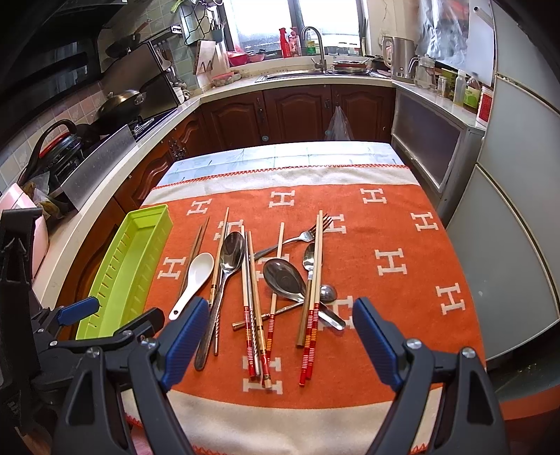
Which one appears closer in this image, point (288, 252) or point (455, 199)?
point (288, 252)

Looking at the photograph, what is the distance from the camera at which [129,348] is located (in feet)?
0.296

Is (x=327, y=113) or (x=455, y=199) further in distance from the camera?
(x=327, y=113)

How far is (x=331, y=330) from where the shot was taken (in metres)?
0.228

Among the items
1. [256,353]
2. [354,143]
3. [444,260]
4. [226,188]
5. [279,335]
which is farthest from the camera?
[354,143]

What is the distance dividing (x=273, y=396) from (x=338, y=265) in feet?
0.630

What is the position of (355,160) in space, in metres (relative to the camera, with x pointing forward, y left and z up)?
(0.476, -0.179, 0.163)

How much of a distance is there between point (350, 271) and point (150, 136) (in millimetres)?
747

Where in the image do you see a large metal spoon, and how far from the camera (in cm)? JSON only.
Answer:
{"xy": [230, 259], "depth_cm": 30.1}

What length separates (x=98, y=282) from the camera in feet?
0.901

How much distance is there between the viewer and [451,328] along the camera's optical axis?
0.190 meters

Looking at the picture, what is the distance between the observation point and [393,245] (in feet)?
0.974

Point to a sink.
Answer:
(297,75)

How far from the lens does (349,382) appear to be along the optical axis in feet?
0.594

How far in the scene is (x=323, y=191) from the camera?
401mm

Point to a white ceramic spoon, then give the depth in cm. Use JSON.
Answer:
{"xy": [195, 277], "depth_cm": 29.8}

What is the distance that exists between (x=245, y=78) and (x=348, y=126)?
0.831m

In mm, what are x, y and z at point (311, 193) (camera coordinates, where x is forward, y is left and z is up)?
(402, -59, 66)

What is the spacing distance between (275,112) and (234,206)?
0.884m

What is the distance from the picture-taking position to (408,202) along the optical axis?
0.355 metres

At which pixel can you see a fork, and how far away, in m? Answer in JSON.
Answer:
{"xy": [308, 235], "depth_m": 0.331}

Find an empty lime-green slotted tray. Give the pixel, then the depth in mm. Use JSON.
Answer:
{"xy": [129, 266], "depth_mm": 336}

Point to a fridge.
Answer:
[519,210]
